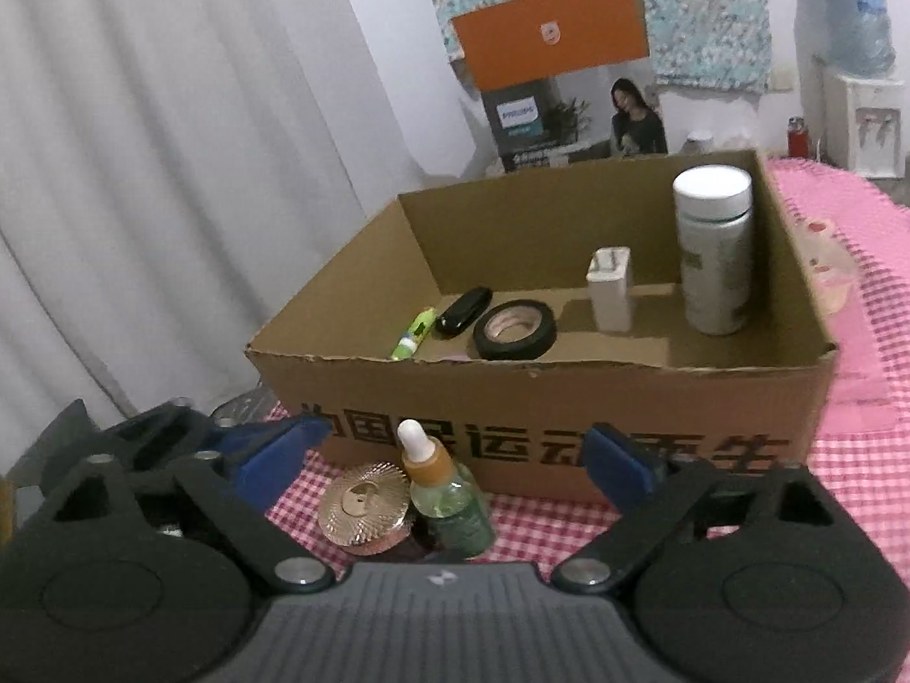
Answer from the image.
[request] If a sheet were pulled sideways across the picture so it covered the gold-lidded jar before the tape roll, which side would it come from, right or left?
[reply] left
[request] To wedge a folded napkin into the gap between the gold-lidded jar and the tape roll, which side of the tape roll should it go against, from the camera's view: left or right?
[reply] left
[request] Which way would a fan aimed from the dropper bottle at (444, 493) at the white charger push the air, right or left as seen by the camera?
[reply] right
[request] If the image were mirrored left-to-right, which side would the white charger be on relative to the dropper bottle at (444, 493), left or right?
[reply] left
